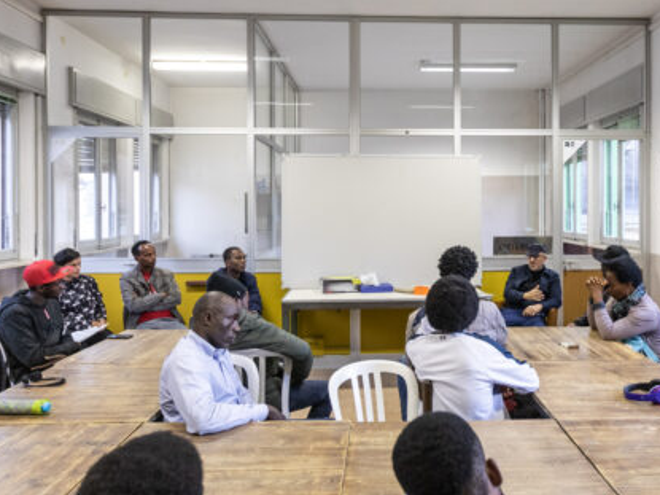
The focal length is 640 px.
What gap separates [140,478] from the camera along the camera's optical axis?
43.0 inches

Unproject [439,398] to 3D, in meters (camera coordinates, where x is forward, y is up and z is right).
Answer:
(2.44, -0.57, 0.43)

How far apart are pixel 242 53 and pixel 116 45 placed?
1.36 meters

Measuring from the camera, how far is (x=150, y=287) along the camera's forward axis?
5414 millimetres

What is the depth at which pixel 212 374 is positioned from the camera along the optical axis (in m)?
2.44

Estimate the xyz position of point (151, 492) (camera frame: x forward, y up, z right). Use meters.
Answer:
(1.08, -0.39, -0.28)

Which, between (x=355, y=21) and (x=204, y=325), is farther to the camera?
(x=355, y=21)

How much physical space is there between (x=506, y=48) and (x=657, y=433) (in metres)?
5.17

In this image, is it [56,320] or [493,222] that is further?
[493,222]

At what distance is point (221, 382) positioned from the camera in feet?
8.14

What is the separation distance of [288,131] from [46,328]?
3000 millimetres

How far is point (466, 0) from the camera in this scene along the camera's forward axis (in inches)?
216

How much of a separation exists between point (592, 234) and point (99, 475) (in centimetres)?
663

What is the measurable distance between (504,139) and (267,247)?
260 cm

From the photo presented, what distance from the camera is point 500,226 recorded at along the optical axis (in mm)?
6340

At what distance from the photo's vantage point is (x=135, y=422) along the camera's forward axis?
7.91 feet

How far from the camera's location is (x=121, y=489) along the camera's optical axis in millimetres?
1077

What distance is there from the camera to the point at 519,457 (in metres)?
1.88

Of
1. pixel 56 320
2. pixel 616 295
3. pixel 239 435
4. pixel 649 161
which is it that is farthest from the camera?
pixel 649 161

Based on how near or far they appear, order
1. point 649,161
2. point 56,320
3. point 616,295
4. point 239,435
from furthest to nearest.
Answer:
point 649,161 > point 56,320 > point 616,295 > point 239,435

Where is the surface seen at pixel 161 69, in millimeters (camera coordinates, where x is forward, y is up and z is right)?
(6350, 1741, -1613)

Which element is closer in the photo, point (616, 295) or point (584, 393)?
point (584, 393)

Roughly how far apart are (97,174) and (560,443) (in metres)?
5.67
